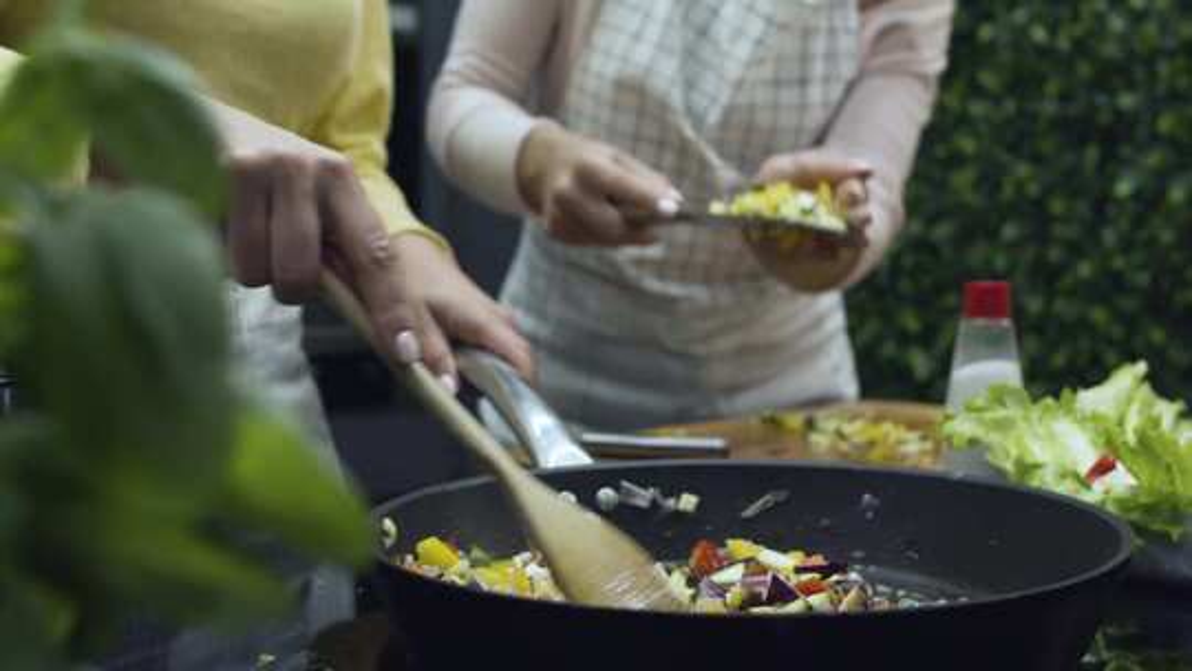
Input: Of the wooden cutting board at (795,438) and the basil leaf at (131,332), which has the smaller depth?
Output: the basil leaf
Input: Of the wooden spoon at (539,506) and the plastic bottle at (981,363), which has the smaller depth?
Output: the wooden spoon
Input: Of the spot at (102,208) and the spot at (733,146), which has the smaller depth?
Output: the spot at (102,208)
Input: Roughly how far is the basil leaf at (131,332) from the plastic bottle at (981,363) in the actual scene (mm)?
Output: 1080 millimeters
